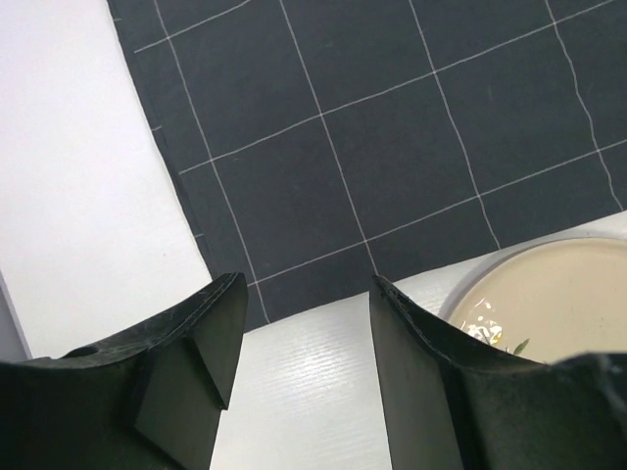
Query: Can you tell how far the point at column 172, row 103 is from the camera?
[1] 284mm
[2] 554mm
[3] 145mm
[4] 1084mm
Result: [1]
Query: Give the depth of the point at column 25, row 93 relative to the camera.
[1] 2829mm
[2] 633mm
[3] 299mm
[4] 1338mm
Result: [3]
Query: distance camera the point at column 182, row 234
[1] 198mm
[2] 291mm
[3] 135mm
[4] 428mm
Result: [2]
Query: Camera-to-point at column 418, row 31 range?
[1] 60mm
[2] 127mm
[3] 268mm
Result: [3]
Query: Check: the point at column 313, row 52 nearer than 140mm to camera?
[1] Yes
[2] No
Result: [2]
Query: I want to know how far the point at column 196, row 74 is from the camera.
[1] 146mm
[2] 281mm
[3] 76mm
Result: [2]
